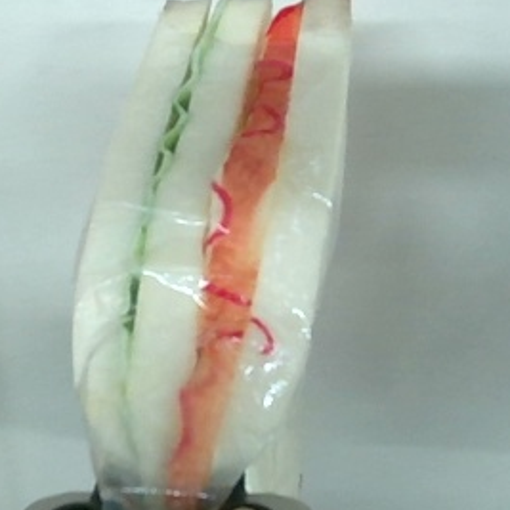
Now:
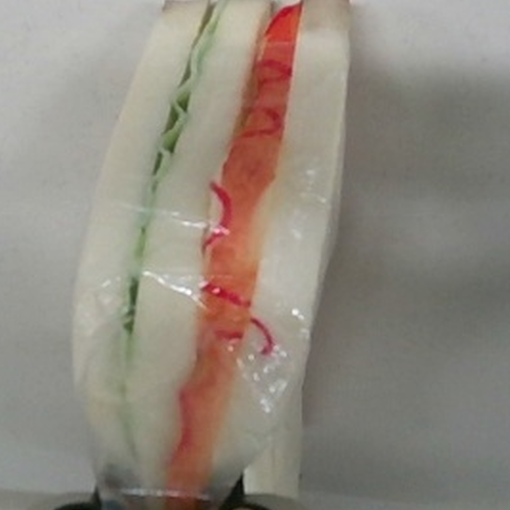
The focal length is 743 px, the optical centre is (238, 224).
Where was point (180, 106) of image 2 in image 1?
moved
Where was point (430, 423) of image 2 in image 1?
[489, 482]
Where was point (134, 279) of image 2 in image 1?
moved
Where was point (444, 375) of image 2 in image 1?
[498, 443]
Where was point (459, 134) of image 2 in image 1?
[501, 257]
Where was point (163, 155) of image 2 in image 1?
moved
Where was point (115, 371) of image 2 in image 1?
moved
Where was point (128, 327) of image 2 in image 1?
moved
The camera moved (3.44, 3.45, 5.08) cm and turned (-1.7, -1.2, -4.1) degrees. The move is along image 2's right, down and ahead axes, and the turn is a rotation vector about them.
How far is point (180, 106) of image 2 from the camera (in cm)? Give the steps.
Match in image 1: it moved, so can't triangulate
Depth ~ 16.6 cm
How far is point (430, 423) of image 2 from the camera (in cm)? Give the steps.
Match in image 1: (489, 482)
Lens distortion: small
With the camera's turn undone = (489, 482) rotated by (1.7, 1.2, 4.1) degrees = (485, 477)
Shift in x = 485 - 430 = 55 px
Pixels from centre = 485 - 238 = 247 px
Depth = (focal length * move right - pixels from centre * move ahead) / shift = (743 * 3.44 - 247 * 5.08) / 55 = (2555.92 - 1254.76) / 55 = 1301.16 / 55 = 23.7 cm
